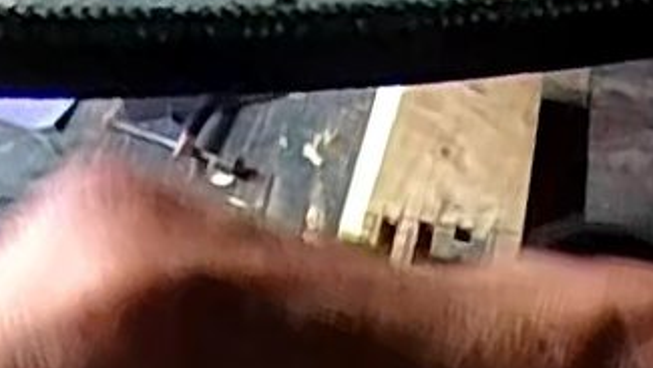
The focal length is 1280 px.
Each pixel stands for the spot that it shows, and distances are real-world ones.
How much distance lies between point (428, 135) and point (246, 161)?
0.326 ft

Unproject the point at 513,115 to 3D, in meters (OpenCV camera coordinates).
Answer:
(0.090, -0.033, 0.628)

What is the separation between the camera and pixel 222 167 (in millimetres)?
654

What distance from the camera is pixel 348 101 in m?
0.702

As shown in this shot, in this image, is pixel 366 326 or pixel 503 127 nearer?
pixel 366 326

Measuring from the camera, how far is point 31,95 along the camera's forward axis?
0.691 m

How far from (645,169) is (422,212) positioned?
2.837 ft

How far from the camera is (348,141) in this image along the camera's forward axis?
2.156 ft

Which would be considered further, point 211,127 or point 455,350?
point 211,127

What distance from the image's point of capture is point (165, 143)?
0.669 metres

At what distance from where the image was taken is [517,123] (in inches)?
24.51

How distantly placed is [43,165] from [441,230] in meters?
0.217

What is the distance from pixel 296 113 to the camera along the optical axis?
68.8 centimetres

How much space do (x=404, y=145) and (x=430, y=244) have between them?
6.4 centimetres

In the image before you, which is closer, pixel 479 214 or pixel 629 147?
pixel 479 214

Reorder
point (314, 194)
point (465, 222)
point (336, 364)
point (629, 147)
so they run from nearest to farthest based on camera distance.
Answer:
point (336, 364) → point (465, 222) → point (314, 194) → point (629, 147)

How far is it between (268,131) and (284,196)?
0.052m

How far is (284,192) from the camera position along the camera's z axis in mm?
639

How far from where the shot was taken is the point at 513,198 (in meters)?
0.589

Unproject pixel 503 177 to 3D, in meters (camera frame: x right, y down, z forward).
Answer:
(0.081, -0.003, 0.596)

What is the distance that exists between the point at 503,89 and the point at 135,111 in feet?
0.639

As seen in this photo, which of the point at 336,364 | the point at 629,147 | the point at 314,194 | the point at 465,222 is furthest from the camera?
the point at 629,147

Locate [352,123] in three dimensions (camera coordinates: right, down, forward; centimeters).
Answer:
(1.3, -3.1, 66.9)
